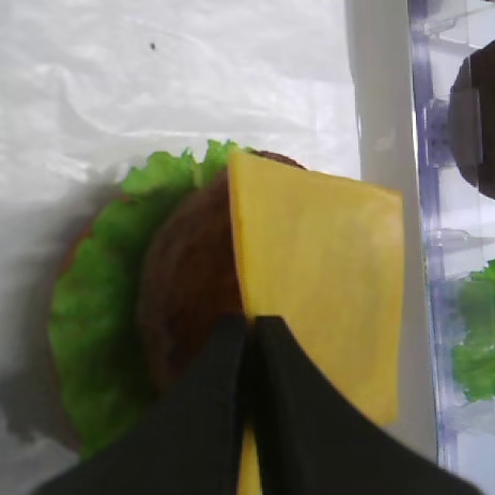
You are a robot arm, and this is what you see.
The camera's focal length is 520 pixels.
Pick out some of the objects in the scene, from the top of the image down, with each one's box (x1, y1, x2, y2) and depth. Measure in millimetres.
- green lettuce leaf: [49, 141, 238, 458]; 141 mm
- brown burger patty: [136, 172, 243, 390]; 138 mm

